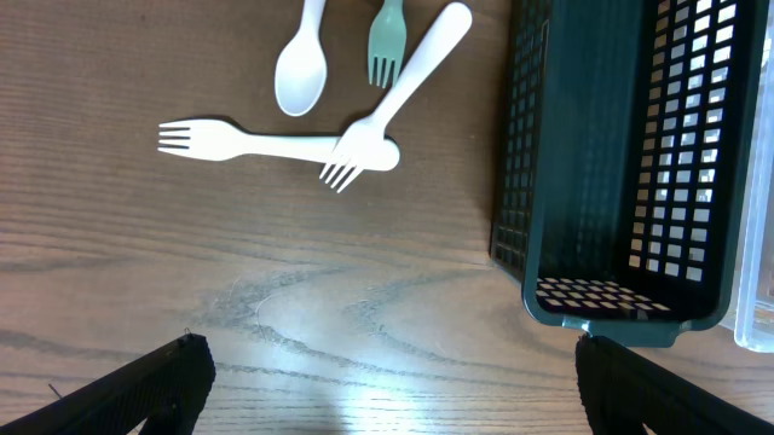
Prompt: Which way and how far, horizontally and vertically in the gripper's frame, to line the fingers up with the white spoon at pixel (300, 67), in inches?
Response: left: 2.3 inches / up: 1.9 inches

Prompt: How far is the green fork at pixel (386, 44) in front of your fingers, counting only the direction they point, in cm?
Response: approx. 22.4 centimeters

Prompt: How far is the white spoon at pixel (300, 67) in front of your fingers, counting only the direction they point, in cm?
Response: approx. 20.6 centimeters

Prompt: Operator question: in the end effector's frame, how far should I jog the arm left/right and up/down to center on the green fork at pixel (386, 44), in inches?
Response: left: 0.1 inches / up: 2.4 inches

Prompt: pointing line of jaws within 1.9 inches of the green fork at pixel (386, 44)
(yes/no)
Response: no

